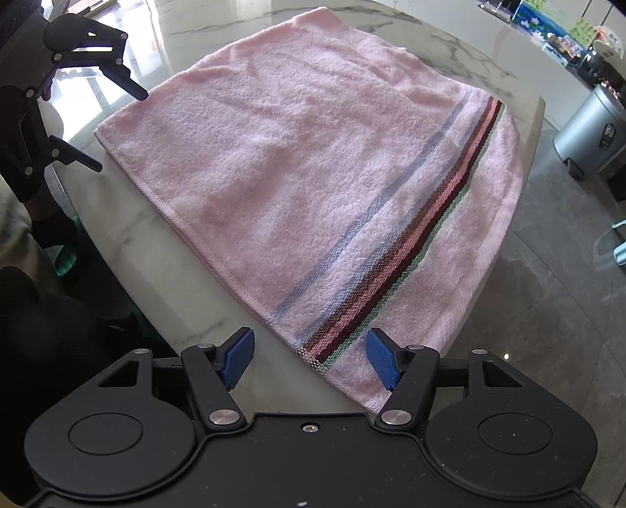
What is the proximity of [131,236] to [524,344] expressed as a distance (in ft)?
2.727

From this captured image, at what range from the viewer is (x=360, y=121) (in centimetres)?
26.6

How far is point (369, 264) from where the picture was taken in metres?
0.215

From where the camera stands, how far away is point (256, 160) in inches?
9.52

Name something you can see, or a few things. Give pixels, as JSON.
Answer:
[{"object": "striped band", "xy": [391, 257]}]

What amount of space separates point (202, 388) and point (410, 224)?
0.205 metres

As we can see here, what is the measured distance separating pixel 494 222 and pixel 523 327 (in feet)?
1.874

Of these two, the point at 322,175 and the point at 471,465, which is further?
the point at 322,175

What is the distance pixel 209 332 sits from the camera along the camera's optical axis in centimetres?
19.5

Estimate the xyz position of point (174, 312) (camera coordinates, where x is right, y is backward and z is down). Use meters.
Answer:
(-0.101, -0.198, 0.035)

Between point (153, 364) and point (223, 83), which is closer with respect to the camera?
point (153, 364)

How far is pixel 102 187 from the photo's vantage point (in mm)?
231

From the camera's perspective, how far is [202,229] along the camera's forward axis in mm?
219

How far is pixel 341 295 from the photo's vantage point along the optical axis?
0.207 m

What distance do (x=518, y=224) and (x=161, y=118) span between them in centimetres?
89.3

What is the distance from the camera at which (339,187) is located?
0.237 metres

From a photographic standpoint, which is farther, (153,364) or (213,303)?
(213,303)

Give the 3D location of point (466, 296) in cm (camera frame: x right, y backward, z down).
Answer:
(12.3, -21.0, 2.6)
